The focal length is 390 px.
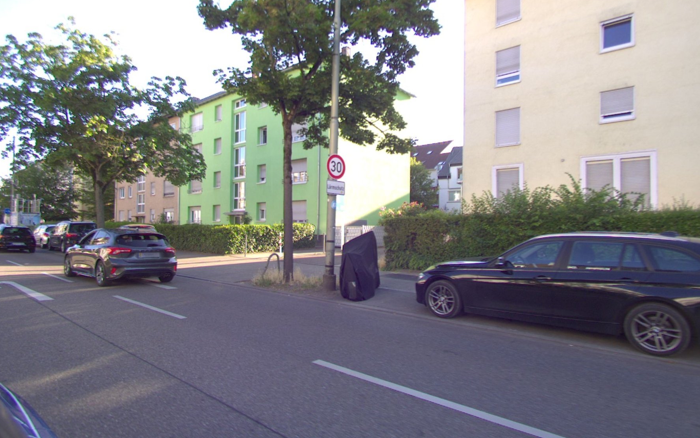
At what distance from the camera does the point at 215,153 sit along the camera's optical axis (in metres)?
32.8

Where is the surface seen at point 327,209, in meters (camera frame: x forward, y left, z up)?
(24.20, 1.40, 0.55)

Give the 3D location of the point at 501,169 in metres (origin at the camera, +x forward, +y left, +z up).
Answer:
(17.96, -6.83, 2.14)

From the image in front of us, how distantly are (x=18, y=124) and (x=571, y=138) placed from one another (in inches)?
923

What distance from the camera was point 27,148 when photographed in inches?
788

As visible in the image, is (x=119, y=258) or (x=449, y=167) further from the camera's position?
(x=449, y=167)

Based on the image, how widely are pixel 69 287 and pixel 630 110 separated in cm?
1888

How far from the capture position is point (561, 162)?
1633 centimetres

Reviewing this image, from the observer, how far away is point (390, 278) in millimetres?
10682

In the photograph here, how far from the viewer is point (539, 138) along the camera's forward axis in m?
16.9

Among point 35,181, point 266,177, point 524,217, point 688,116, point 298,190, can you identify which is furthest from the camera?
point 35,181

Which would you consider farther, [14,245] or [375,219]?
[375,219]

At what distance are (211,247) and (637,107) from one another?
18864 millimetres

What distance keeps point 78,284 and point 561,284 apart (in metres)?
10.2

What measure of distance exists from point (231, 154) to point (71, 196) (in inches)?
1278

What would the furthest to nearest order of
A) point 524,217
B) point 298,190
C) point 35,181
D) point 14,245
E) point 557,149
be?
point 35,181 → point 298,190 → point 14,245 → point 557,149 → point 524,217

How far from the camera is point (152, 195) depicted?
4025cm

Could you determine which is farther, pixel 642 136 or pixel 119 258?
pixel 642 136

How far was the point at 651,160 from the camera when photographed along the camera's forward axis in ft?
48.1

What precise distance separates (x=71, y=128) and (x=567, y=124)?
77.0 feet

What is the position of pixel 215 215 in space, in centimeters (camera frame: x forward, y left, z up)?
(3274, 1143, 30)

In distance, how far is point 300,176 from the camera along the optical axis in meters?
26.1

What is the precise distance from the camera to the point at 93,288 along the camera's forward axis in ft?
28.4
